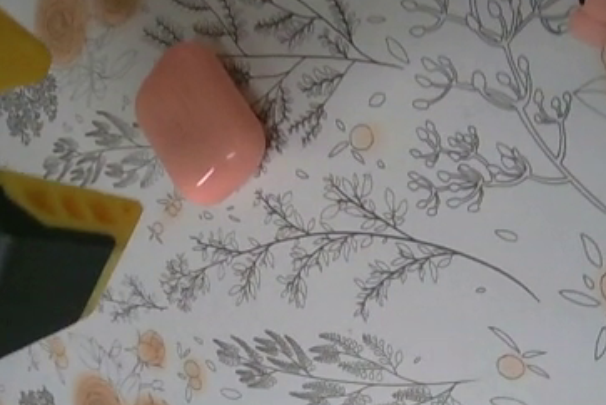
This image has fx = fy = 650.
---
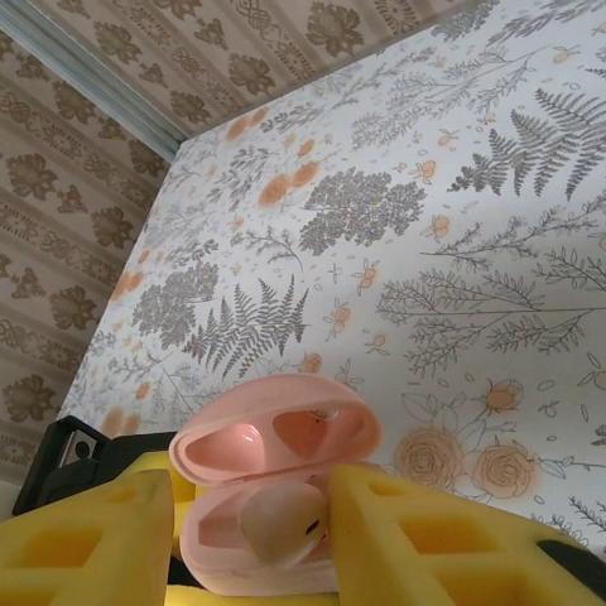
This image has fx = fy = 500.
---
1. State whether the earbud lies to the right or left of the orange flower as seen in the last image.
left
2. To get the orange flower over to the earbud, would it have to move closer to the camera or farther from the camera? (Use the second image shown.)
closer
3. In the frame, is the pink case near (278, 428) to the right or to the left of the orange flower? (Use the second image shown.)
left
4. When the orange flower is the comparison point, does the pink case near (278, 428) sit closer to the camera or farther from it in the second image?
closer
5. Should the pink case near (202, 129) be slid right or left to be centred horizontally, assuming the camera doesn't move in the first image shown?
right
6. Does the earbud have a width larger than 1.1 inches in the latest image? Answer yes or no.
No.
